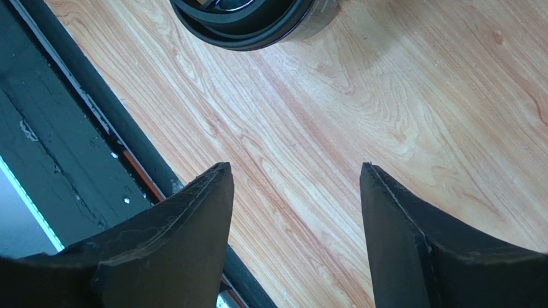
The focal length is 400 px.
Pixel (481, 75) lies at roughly 25.5 cm from the camera.
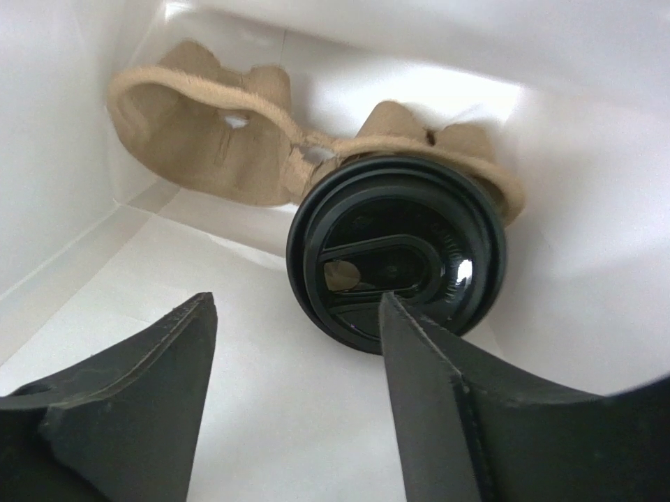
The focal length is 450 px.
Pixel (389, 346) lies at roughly 13.0 cm from the camera.
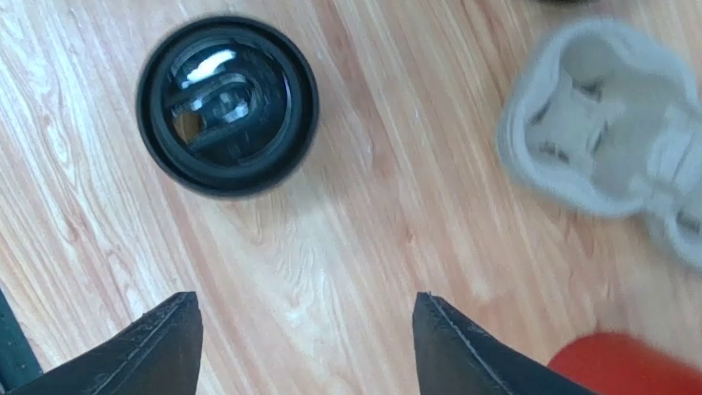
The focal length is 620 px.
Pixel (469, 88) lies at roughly 42.5 cm from the camera.
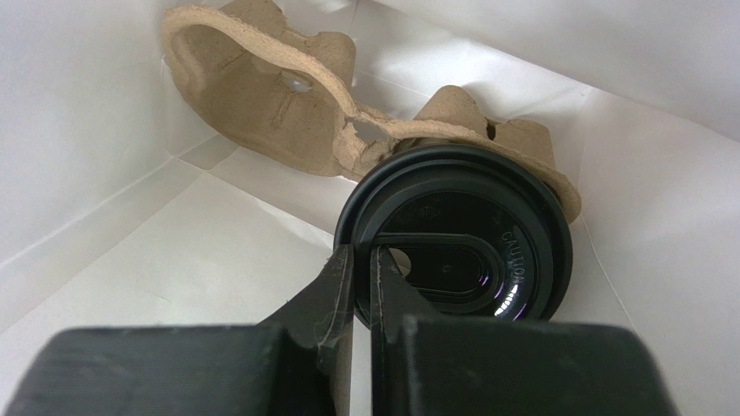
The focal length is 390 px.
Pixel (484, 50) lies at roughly 21.8 cm from the camera.
